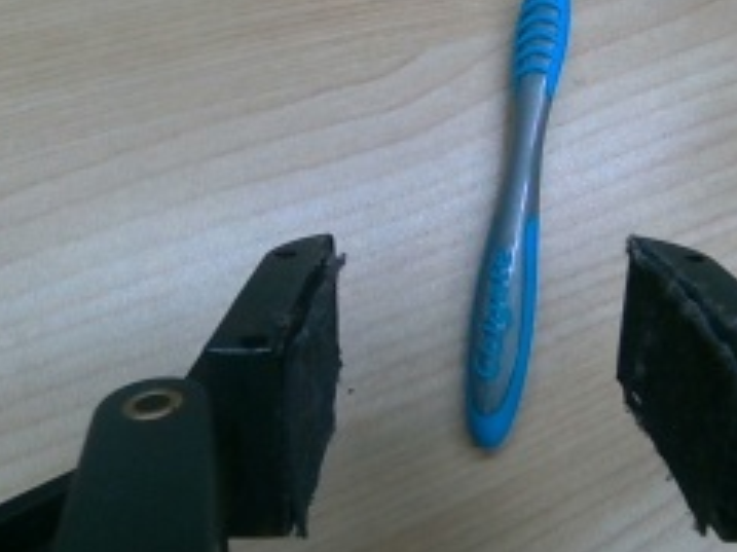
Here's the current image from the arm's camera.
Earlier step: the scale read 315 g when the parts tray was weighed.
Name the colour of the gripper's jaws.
Black
Order pixel x=285, y=377 and pixel x=121, y=238 by distance to the camera: which is closest?
pixel x=285, y=377
The toothbrush near x=507, y=328 to pixel x=121, y=238, how far?
85 mm
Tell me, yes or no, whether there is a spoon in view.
No, there isn't.
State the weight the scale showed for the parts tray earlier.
The scale showed 315 g for the parts tray.
Where along the depth axis is the toothbrush near x=507, y=328, counting from the camera?
132 mm
What is the distance between pixel x=90, y=220 and pixel x=285, y=377, measured point to point?
95 mm
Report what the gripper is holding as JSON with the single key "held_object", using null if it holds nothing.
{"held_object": null}
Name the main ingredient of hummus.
Chickpeas
